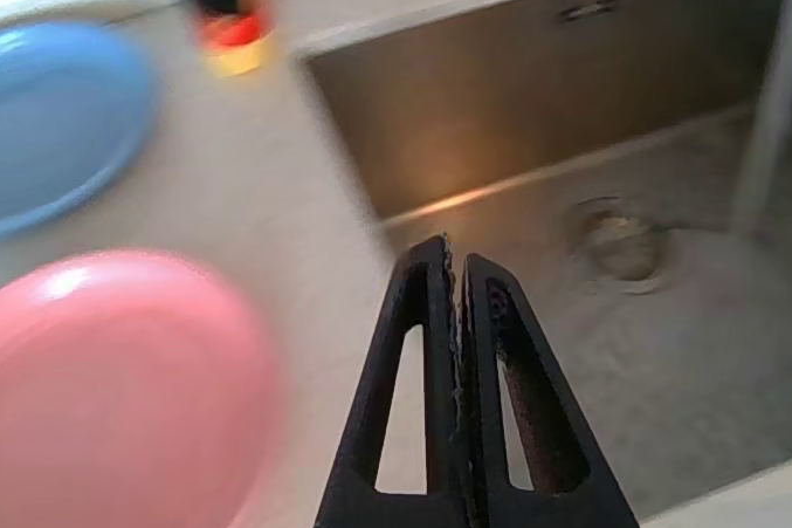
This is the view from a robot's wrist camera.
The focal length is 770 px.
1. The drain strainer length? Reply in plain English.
It comes to about 99 millimetres.
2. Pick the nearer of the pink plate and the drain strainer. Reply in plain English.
Going with the pink plate.
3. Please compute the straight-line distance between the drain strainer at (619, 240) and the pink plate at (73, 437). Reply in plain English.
approx 508 millimetres
